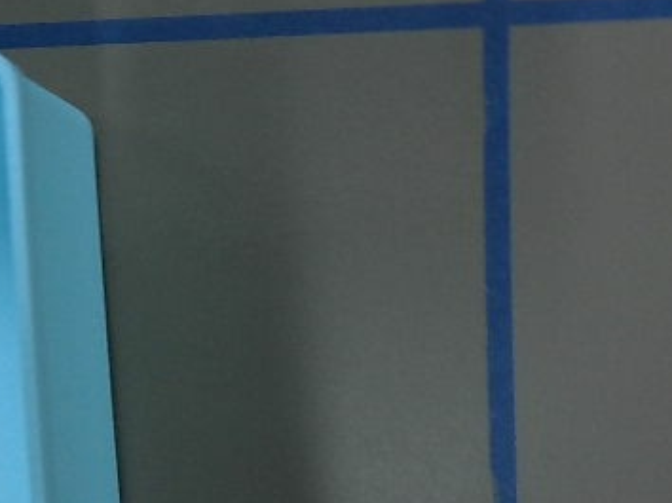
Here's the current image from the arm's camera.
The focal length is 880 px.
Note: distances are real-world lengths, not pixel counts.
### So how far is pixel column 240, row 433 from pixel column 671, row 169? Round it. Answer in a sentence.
Going straight from pixel column 240, row 433 to pixel column 671, row 169 covers 0.20 m.

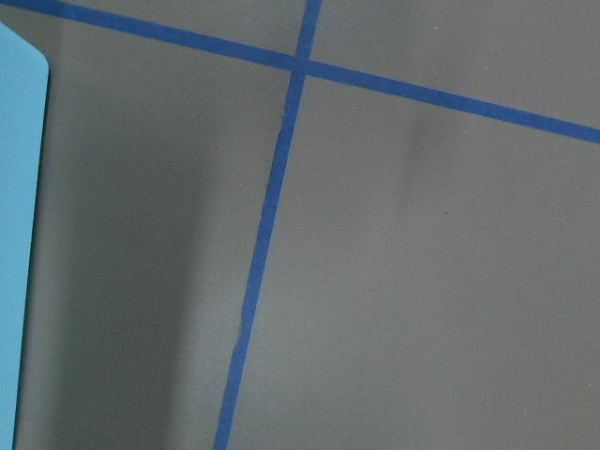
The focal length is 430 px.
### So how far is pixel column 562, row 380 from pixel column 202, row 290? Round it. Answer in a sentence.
Going straight from pixel column 562, row 380 to pixel column 202, row 290 covers 0.29 m.

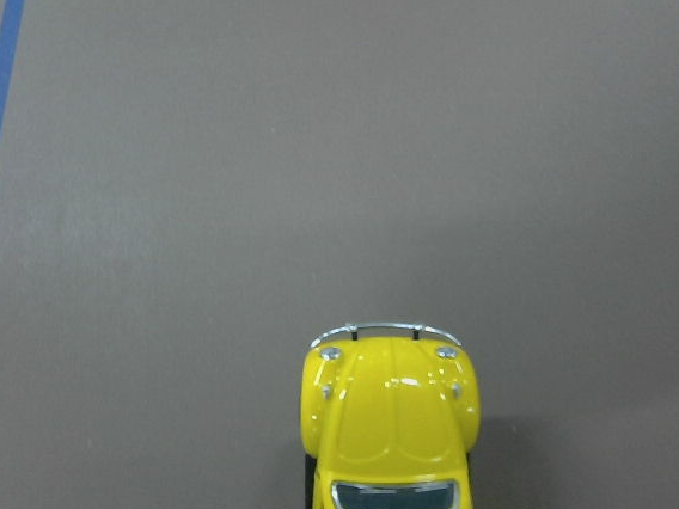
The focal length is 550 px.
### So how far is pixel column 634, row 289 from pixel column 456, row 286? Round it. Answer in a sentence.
Going straight from pixel column 634, row 289 to pixel column 456, row 286 covers 0.07 m.

